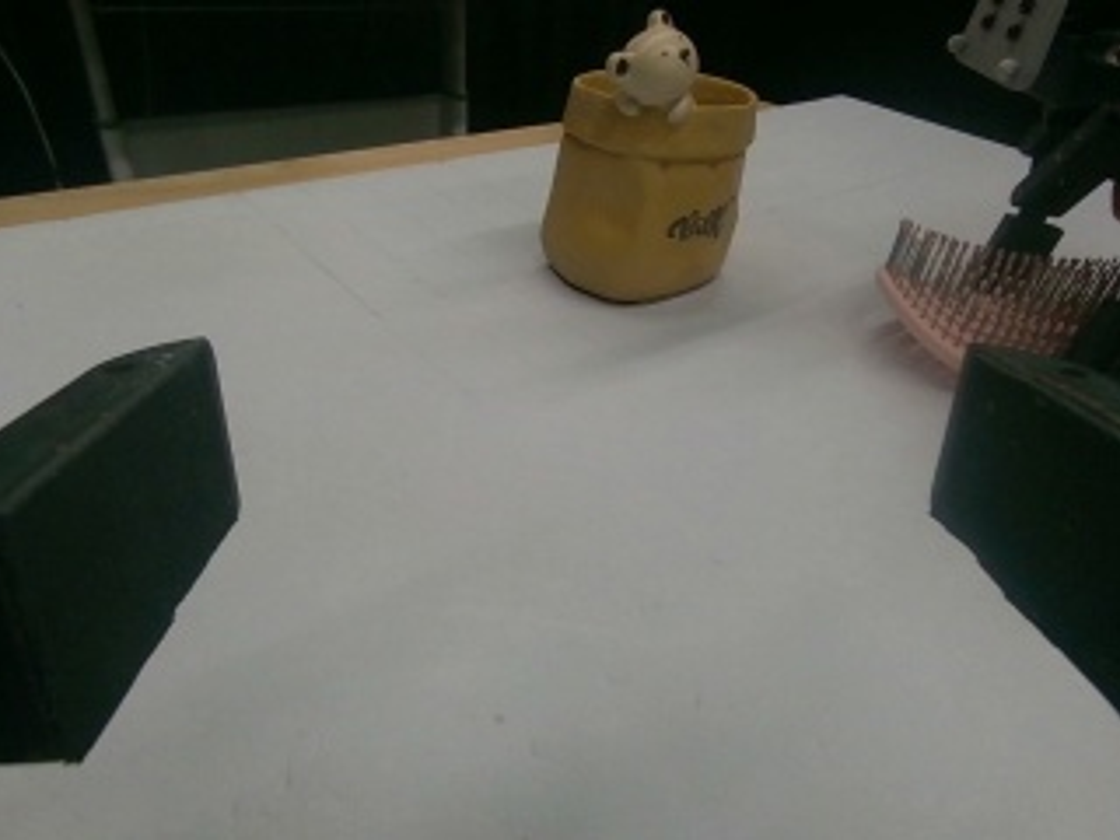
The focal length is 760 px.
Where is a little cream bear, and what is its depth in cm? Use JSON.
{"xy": [656, 64], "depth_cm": 26.0}
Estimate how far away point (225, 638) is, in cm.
17.0
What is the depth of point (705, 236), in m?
0.31
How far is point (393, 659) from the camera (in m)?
0.17
